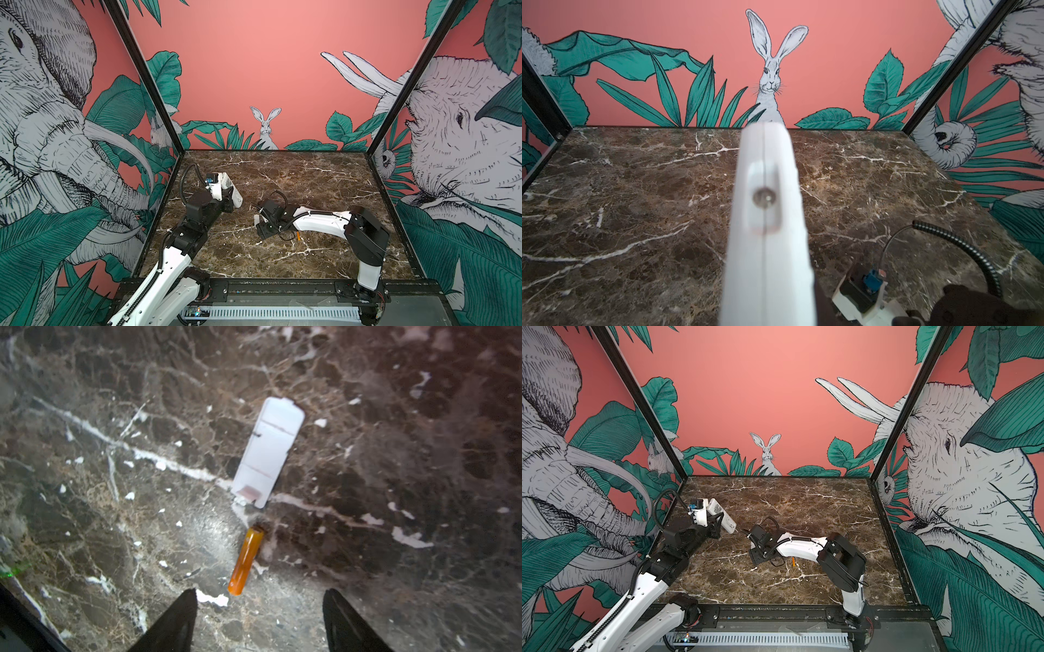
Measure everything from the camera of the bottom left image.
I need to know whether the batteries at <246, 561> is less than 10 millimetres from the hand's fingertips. No
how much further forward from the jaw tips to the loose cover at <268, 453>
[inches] About 1.9 inches, forward only.
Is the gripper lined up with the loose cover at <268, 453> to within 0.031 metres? No
